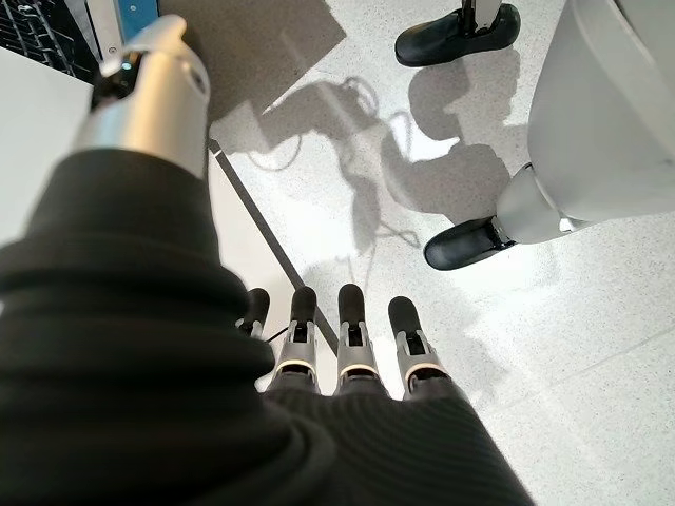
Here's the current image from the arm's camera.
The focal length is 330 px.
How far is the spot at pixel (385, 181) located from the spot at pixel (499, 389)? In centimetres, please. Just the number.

39.9

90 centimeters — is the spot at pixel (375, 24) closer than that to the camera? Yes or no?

yes

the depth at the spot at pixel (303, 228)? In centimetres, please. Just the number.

65.7

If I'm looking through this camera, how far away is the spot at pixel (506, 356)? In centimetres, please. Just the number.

56.0

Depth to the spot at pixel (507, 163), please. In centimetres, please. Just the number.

56.9

